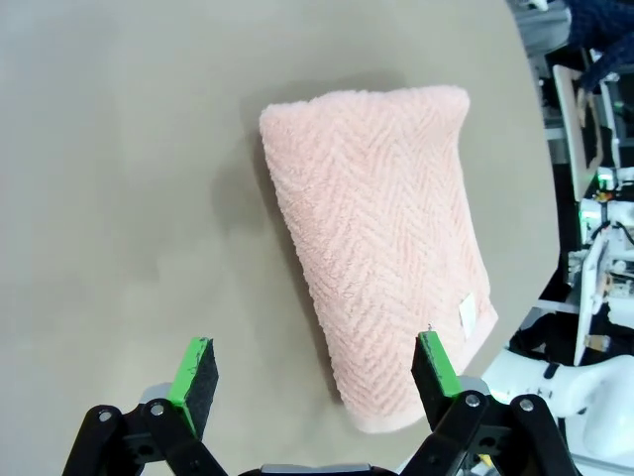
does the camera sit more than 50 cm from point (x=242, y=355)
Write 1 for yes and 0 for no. 0
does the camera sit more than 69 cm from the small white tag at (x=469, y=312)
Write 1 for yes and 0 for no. 0
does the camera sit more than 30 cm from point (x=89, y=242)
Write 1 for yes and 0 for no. 0
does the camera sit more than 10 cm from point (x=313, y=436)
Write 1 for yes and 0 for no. 1
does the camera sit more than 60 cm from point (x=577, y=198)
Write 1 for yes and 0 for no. 1
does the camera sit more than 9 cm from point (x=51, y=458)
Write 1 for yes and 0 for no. 1
